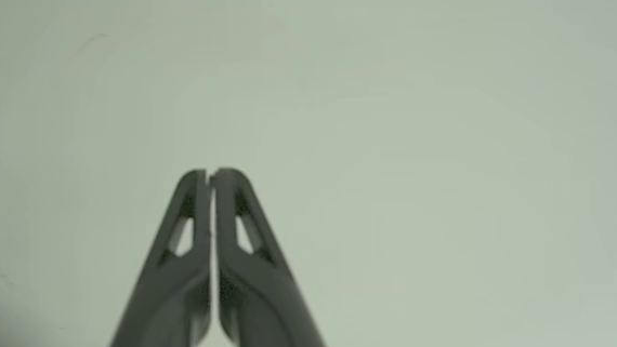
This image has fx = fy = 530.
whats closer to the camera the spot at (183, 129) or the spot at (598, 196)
the spot at (183, 129)

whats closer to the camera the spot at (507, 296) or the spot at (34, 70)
the spot at (34, 70)

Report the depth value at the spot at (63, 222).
about 68.4 centimetres

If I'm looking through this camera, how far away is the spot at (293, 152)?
about 68.4 centimetres

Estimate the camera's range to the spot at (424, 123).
about 68.9 centimetres

